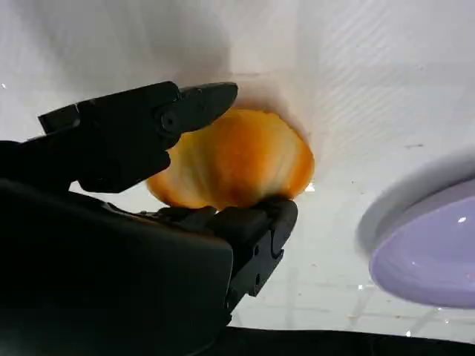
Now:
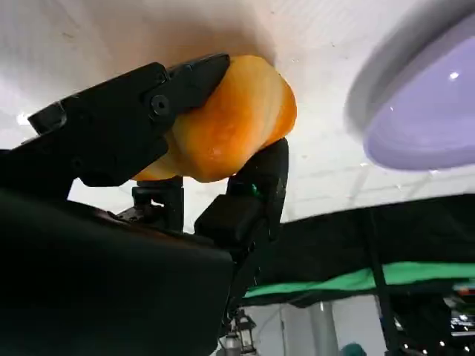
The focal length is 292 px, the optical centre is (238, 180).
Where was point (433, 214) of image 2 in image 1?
out of view
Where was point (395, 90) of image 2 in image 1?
[399, 227]
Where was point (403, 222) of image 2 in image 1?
out of view
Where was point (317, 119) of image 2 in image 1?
[330, 235]
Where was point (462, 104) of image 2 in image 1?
[460, 251]
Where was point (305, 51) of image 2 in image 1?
[330, 180]
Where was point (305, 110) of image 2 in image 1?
[322, 224]
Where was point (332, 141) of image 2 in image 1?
[341, 257]
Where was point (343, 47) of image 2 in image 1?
[360, 184]
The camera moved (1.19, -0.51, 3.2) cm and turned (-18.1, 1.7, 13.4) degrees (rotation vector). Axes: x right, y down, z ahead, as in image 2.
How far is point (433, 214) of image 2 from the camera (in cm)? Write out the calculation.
Match in image 1: out of view, so can't triangulate
Estimated depth: about 54.2 cm
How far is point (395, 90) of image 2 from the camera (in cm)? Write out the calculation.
Match in image 1: (399, 227)
Lens distortion: small
Without the rotation = (399, 227) rotated by (18.1, -1.7, -13.4) degrees = (387, 97)
Shift in x = 387 - 395 = -8 px, too small to triangulate
Estimated depth: about 15.6 cm
